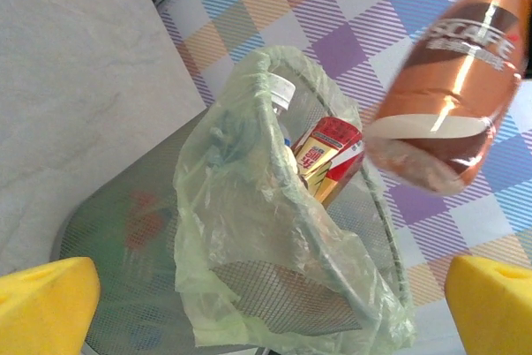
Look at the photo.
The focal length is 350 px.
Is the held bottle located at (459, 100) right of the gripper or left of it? Right
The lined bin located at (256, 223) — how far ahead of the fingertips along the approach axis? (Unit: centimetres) 10.4 cm
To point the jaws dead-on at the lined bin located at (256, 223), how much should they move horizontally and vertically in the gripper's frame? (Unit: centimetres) Left by 0.8 cm; down by 6.6 cm
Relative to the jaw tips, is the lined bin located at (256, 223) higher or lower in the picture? Higher
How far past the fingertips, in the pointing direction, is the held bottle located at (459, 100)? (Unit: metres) 0.083 m
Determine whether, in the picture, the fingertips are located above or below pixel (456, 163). Below
